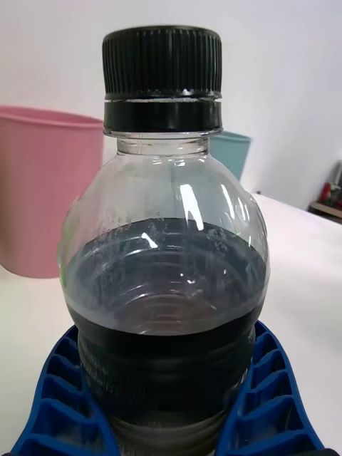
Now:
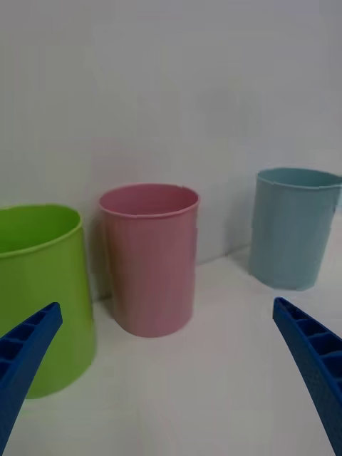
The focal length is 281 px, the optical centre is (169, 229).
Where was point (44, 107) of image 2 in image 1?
out of view
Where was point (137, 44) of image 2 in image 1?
out of view
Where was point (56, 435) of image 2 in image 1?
out of view
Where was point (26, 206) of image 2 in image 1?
out of view
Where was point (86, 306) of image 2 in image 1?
out of view
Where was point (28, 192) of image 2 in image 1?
out of view
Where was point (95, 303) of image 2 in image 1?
out of view
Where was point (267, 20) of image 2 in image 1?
out of view
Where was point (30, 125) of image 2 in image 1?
out of view
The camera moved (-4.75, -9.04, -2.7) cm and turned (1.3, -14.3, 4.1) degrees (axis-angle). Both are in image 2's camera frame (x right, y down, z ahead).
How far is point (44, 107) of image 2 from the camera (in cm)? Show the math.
Match in image 1: out of view, so can't triangulate
Depth ≈ 40.4 cm
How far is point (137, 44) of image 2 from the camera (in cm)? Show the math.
Match in image 1: out of view, so can't triangulate
Depth ≈ 43.8 cm
